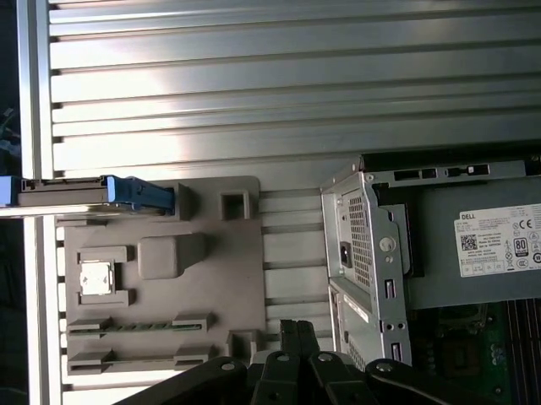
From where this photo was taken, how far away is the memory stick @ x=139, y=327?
~35.1 cm
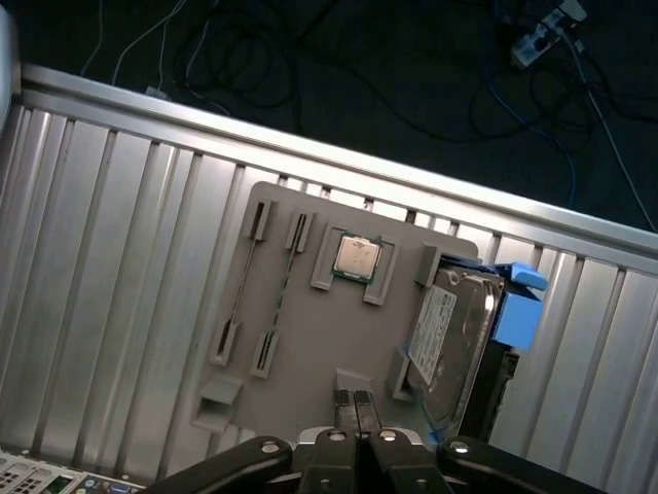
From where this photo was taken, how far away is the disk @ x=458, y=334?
~24.1 cm
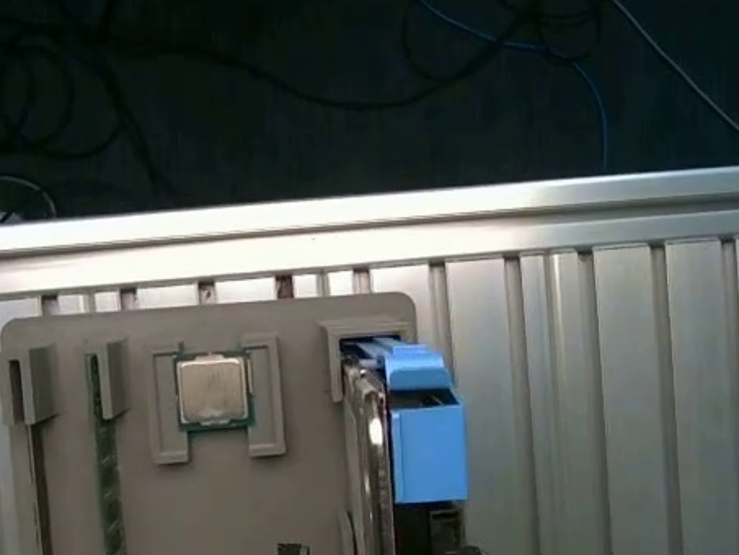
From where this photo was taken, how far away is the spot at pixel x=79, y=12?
~114.5 cm
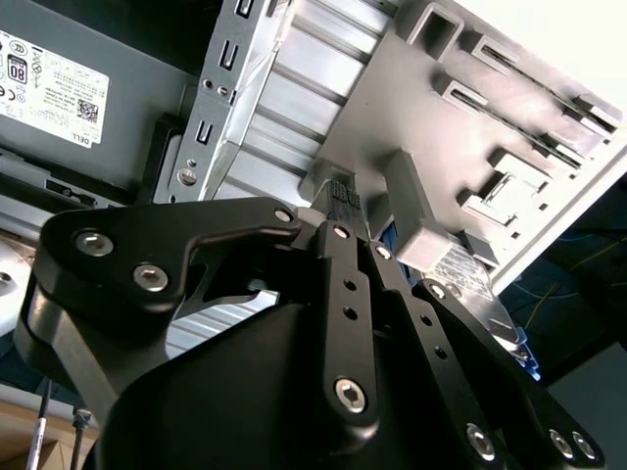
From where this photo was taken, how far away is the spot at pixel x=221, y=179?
~30.7 cm
